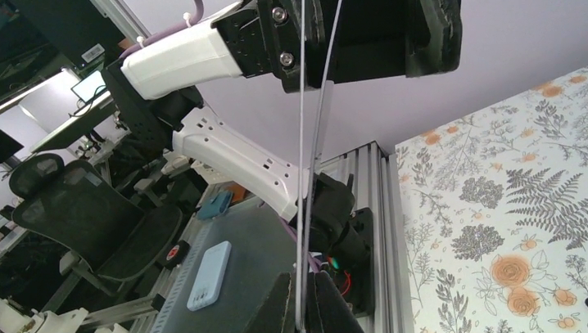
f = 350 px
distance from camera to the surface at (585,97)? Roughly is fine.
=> about 0.5 metres
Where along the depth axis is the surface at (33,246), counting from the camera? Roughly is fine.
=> about 2.8 metres
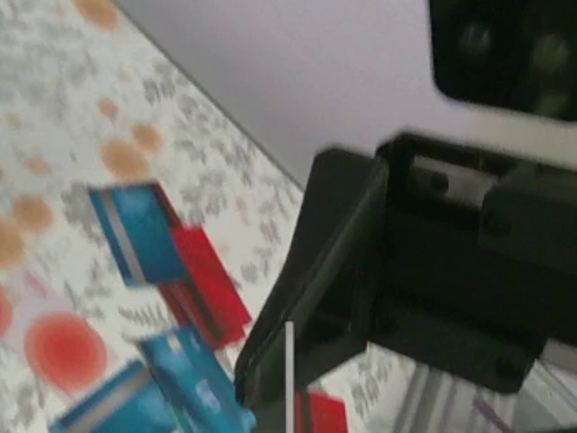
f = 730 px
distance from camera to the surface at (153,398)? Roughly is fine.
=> about 0.5 metres
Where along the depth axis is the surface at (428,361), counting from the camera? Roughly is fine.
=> about 0.2 metres
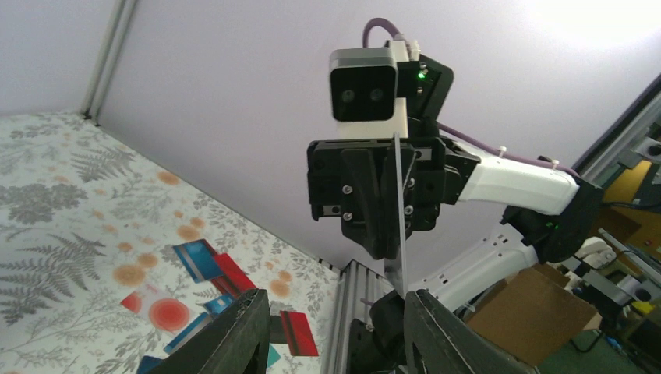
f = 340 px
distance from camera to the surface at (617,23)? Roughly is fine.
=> about 0.6 metres
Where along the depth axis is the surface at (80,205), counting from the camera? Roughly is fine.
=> about 0.5 metres
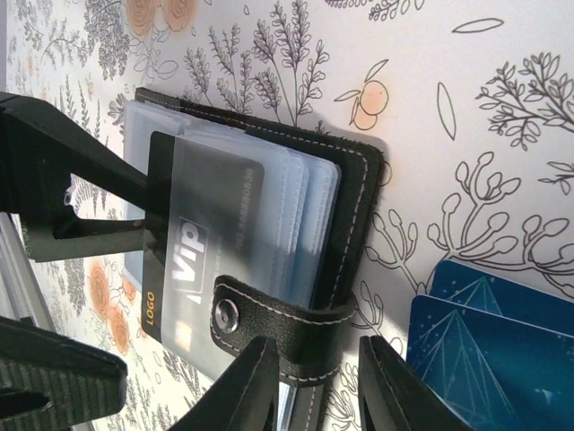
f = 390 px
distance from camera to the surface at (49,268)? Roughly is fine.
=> about 0.4 metres
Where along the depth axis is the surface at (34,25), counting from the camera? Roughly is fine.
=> about 0.4 metres
